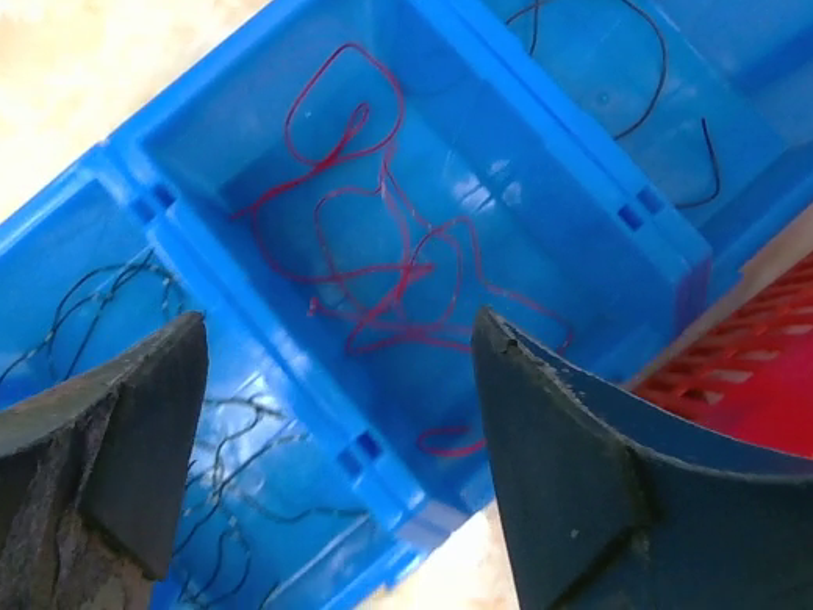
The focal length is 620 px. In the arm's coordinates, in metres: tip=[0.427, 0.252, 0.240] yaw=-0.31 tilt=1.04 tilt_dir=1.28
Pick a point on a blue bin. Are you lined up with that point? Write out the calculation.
Blue bin: at (754, 16)
Spot straight below the gripper: (357, 335)
Offset right in the picture ≈ 0.208 m
Offset up in the picture ≈ 0.162 m
Picture right, in the arm's axes = (cos(yaw), sin(yaw)) = (cos(-0.31), sin(-0.31)) = (0.952, -0.305)
Picture up, in the arm's axes = (-sin(yaw), cos(yaw)) = (0.305, 0.952)
Move = offset right × picture right + offset up × picture up = 0.208 × (0.952, -0.305) + 0.162 × (0.305, 0.952) = (0.247, 0.091) m
Goal = tip + move = (0.427, 0.252) + (0.247, 0.091) = (0.674, 0.343) m
Distance to move = √(0.247² + 0.091²) = 0.263 m
Lined up (within 0.02 m)? 0.263 ≥ 0.02, so no
